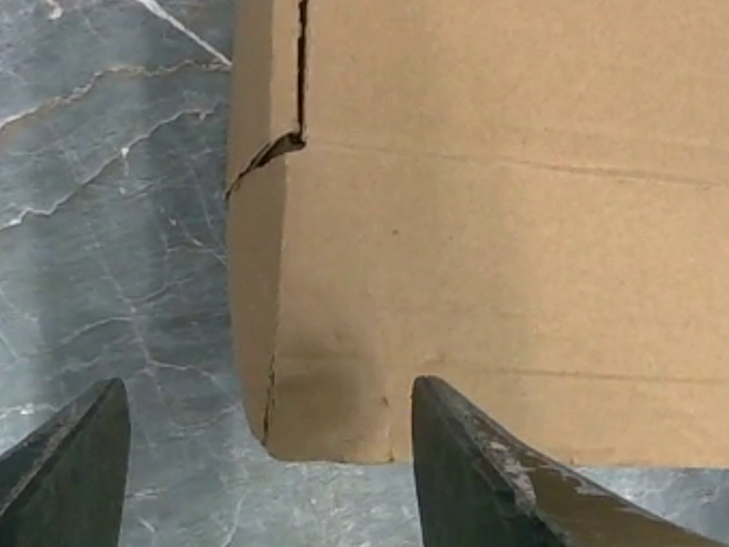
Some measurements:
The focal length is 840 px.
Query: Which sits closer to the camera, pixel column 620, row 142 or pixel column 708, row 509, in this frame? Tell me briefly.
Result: That would be pixel column 620, row 142.
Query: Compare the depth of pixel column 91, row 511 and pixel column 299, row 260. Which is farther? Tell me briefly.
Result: pixel column 299, row 260
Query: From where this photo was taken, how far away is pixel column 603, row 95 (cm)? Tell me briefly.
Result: Somewhere near 18.1 cm.
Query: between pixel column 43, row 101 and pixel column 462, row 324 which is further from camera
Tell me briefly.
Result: It would be pixel column 43, row 101.
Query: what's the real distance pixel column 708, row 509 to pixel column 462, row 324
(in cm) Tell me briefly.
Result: 13.2 cm or so.
